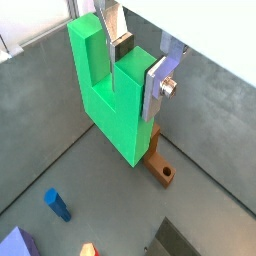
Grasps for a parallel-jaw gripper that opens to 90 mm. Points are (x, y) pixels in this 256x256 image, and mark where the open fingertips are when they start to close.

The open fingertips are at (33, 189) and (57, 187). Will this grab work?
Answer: No

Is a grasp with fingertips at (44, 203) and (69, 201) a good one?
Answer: Yes

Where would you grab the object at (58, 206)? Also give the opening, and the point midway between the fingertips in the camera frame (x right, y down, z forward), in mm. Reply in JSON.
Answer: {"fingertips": [[47, 216], [65, 192]], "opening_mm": 43, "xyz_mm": [-128, 105, 291]}

